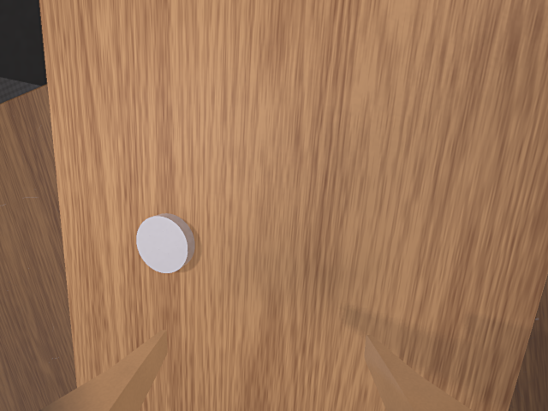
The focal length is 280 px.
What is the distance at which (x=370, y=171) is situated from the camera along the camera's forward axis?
0.630ft

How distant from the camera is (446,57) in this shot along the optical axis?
16.9 centimetres

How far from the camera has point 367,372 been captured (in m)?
0.220

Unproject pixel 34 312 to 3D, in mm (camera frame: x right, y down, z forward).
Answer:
(-273, 122, 316)

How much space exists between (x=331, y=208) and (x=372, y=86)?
0.087 meters

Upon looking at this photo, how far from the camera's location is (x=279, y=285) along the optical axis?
22.7 centimetres

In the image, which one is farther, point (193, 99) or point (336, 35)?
point (193, 99)

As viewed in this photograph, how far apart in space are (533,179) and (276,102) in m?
0.170

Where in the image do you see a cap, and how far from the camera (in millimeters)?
(165, 242), 235 millimeters

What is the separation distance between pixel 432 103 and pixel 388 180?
5.4cm

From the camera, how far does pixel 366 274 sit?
0.206 m

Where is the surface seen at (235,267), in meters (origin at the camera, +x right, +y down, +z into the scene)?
(-0.032, 0.053, 0.234)

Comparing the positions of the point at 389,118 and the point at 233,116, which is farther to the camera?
the point at 233,116

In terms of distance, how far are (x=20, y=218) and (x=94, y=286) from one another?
11.0 centimetres

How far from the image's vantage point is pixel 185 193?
23.4 centimetres

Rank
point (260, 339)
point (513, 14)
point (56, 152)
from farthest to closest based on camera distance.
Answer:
point (56, 152) > point (260, 339) > point (513, 14)

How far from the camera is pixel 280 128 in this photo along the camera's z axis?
0.666 ft

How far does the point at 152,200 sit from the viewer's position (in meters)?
0.244
